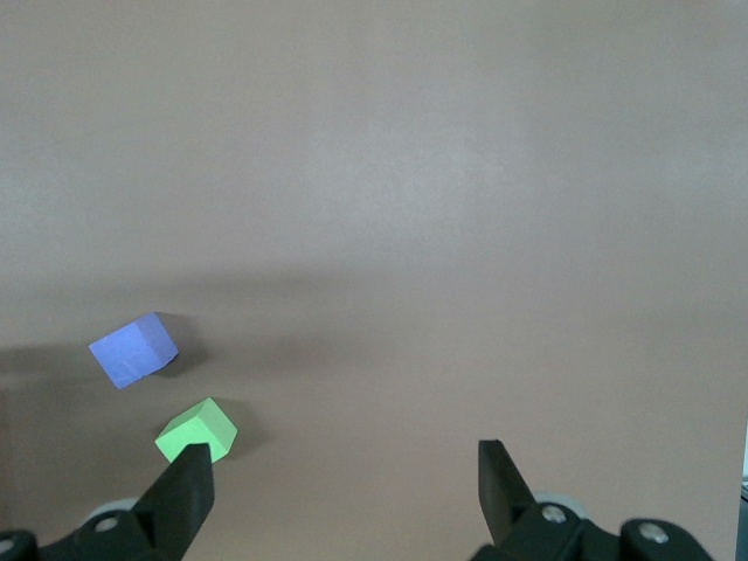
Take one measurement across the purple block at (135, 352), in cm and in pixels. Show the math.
True size ≈ 6.0 cm
Opposite edges: (122, 327), (147, 375)
Size in the image = sqrt((147 - 122)^2 + (375 - 327)^2) = 54 px
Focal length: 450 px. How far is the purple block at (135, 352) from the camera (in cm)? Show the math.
Distance from the camera = focal length * true size / size in the image = 450 * 6.0 / 54 = 50.0 cm
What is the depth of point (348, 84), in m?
0.538
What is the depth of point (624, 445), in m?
0.637
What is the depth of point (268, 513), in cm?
60.5
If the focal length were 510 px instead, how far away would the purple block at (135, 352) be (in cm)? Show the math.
Distance from the camera = focal length * true size / size in the image = 510 * 6.0 / 54 = 56.7 cm
